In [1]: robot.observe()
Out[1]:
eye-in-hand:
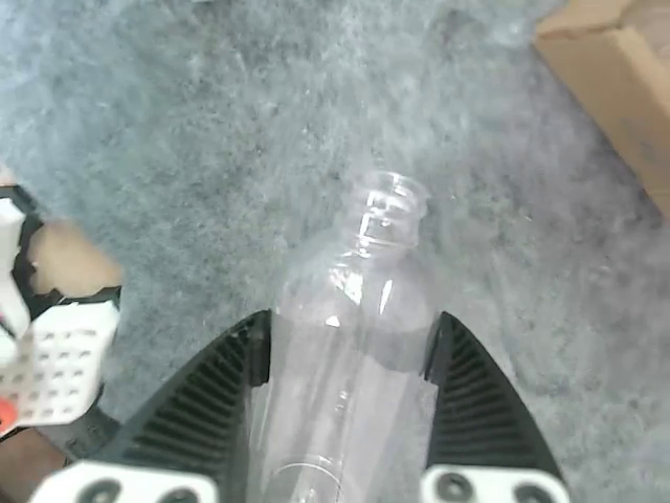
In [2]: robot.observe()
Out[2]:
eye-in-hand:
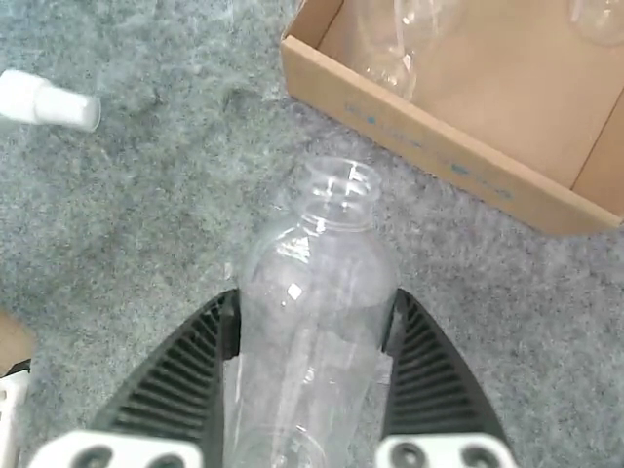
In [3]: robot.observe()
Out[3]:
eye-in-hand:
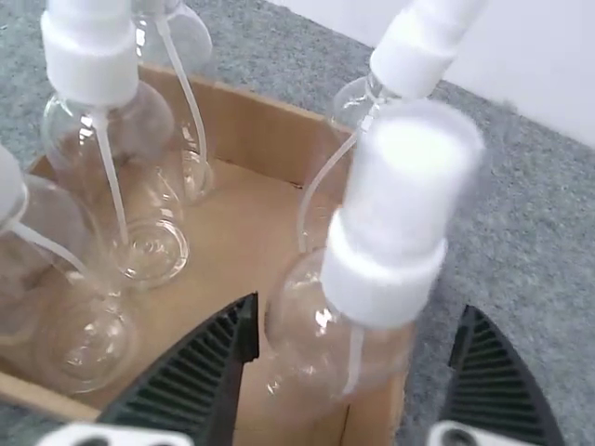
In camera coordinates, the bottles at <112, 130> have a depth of 130 millimeters.
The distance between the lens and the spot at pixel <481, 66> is 317 millimeters.
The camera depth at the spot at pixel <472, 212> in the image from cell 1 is 188 millimeters.
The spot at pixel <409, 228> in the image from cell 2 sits 226 millimeters from the camera.
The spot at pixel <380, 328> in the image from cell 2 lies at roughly 133 millimeters from the camera.
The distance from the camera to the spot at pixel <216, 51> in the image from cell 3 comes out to 303 millimeters.
